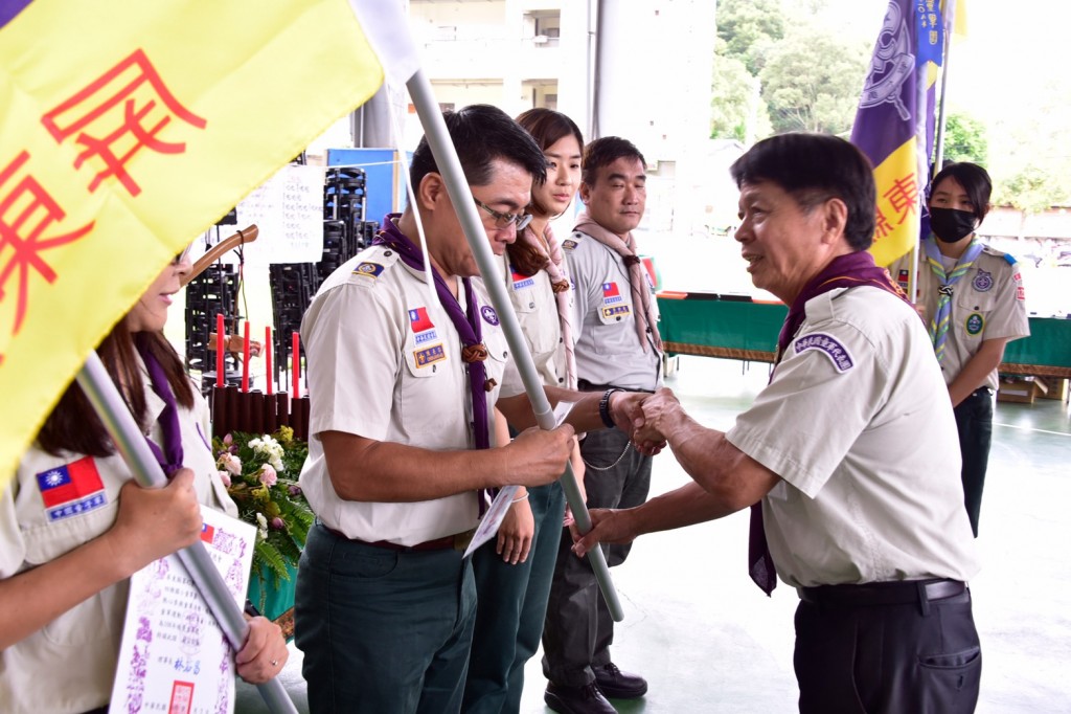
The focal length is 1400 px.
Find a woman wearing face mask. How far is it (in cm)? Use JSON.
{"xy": [969, 310], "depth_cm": 471.7}
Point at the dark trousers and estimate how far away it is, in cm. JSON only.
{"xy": [575, 575], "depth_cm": 396.8}
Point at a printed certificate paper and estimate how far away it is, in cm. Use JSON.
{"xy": [182, 630], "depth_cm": 250.3}
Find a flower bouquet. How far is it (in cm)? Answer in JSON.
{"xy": [268, 495], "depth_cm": 388.0}
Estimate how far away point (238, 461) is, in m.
3.887
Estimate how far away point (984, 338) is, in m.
4.675
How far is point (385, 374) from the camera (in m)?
2.767
